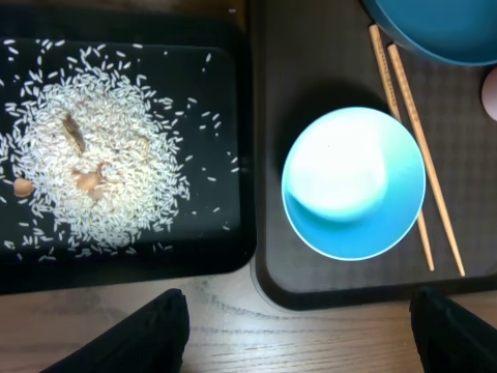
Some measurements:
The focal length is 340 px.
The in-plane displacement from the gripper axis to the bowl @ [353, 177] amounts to 5.2 cm to the right and 5.6 cm down.
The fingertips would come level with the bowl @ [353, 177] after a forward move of 21.0 cm.
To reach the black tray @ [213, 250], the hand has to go left.
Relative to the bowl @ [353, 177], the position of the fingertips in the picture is lower.
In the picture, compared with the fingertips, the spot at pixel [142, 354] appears lower.
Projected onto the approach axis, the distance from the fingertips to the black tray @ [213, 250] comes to 16.5 cm.
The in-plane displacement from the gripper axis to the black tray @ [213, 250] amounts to 7.1 cm to the left and 10.4 cm down.
